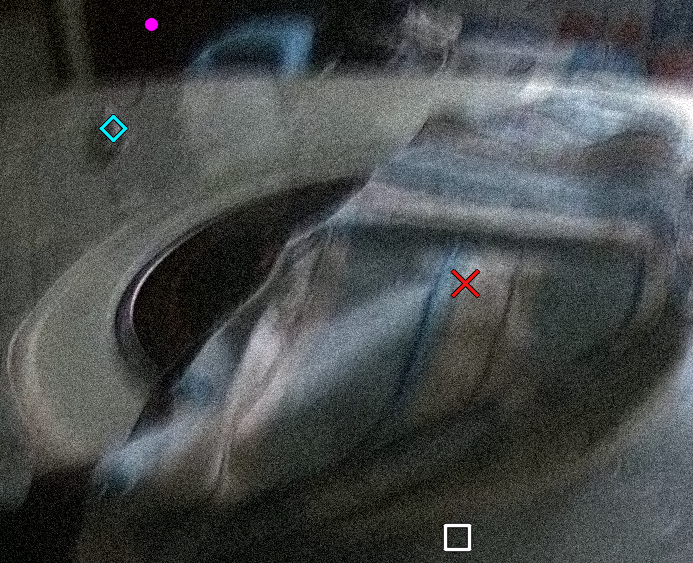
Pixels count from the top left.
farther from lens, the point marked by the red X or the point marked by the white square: the point marked by the red X
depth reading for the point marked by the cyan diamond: 24.1 inches
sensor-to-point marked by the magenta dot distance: 112.6 inches
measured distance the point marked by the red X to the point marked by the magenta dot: 116.2 inches
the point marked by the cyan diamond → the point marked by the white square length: 20.3 inches
